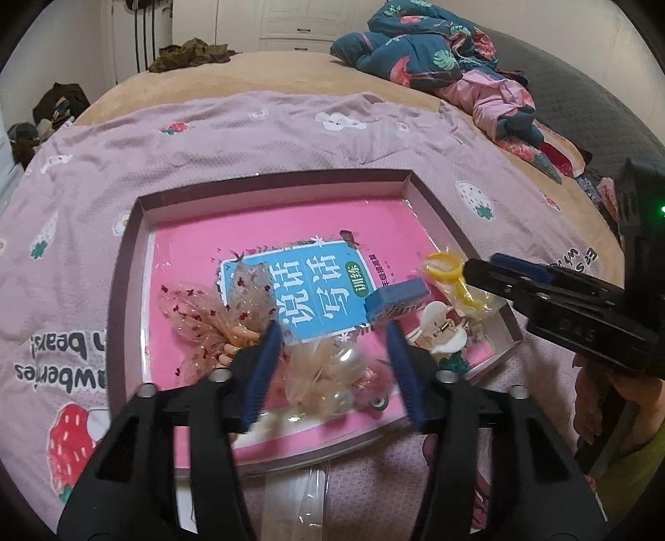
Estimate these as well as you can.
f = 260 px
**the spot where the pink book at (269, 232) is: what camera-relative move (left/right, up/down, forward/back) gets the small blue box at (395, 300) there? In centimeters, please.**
Left by 10.2 centimetres, up by 5.5 centimetres, forward by 5.6 centimetres

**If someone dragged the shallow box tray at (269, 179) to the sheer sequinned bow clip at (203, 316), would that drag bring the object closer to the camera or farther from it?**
Closer

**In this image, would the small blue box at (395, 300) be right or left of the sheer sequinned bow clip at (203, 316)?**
Right

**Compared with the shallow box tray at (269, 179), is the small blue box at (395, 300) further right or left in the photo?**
Right

